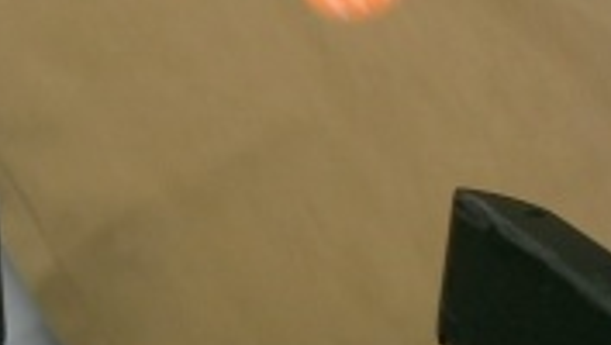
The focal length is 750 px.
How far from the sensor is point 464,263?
0.102 m

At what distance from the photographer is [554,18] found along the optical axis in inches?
8.11

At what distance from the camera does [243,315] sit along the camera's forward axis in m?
0.134

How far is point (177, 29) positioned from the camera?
0.534 ft

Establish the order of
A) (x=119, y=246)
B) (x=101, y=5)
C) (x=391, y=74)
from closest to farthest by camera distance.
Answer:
(x=119, y=246)
(x=101, y=5)
(x=391, y=74)

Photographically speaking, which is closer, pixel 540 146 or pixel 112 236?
pixel 112 236

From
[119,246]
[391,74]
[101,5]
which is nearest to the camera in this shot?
[119,246]

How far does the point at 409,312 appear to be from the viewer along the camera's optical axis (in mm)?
150

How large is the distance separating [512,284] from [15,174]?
88mm

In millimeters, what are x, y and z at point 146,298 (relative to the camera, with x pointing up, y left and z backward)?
(-22, 28, -126)

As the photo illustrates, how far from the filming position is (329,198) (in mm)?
160

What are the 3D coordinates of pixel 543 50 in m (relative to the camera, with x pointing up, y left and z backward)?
(0.031, -0.058, -0.202)

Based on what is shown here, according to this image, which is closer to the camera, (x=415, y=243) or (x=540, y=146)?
(x=415, y=243)

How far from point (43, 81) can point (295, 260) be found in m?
0.062

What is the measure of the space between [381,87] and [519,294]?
96 mm

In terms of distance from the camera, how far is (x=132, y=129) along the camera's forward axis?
146 mm

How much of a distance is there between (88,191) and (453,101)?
0.093m

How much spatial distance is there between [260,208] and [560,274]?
2.97 inches

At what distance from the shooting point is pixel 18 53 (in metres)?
0.145

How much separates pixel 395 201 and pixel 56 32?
0.264 ft

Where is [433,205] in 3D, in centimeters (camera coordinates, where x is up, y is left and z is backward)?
(-0.7, -2.7, -17.1)

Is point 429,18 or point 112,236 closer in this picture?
point 112,236

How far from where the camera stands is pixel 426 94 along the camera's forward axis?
0.183 m
